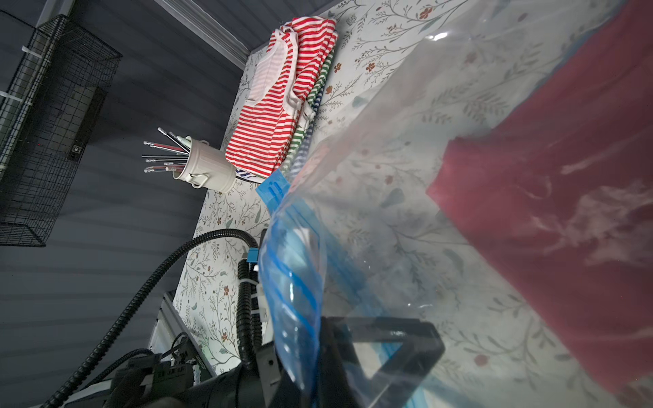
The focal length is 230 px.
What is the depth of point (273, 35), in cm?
47.4
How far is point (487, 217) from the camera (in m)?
0.21
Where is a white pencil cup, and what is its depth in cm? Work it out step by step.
Location: (209, 172)
Edges: (198, 188), (218, 149)
Span in the image = √((218 - 198)² + (188 - 149)²) = 44 px
Actual span ≈ 9.2 cm
Depth = focal length · actual span / span in the image = 230 · 9.2 / 44 = 48.1 cm
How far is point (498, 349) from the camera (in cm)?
18.6
